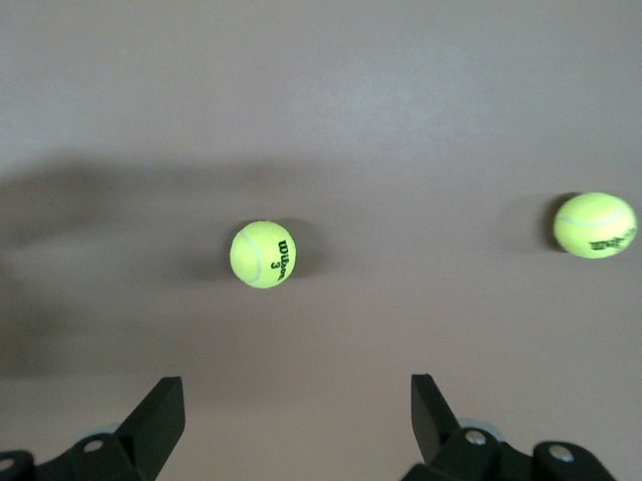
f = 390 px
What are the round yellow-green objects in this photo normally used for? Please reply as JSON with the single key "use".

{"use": "playing tennis"}

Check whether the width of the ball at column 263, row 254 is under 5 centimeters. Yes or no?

No

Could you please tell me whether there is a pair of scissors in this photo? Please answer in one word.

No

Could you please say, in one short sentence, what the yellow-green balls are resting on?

The balls are resting on a plain grey surface.

